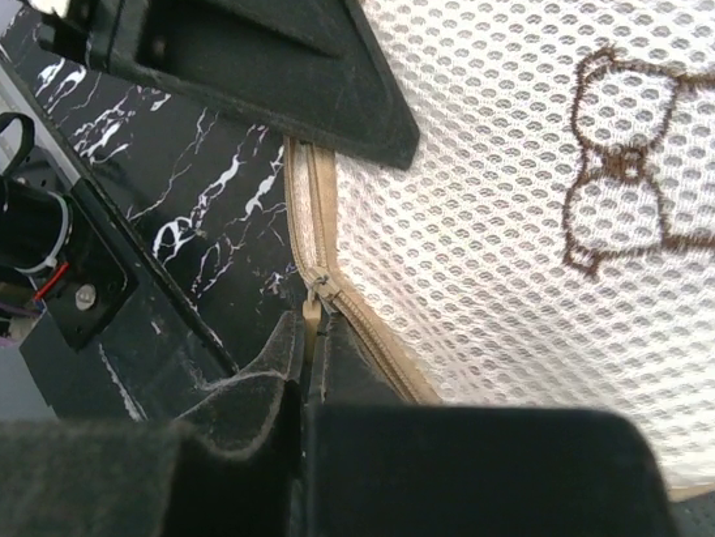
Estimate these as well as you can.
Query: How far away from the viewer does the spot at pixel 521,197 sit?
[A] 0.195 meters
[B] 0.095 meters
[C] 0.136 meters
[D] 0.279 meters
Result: C
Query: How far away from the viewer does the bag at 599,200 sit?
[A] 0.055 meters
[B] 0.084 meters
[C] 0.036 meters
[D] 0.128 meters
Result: D
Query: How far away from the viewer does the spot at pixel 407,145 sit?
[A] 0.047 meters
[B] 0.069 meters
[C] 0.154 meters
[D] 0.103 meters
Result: C
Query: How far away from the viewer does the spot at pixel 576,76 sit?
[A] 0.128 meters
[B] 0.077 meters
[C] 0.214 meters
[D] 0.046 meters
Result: A
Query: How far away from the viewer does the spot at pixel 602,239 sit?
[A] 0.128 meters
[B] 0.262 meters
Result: A
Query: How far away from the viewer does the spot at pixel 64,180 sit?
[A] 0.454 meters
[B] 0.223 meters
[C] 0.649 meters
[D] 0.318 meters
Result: A
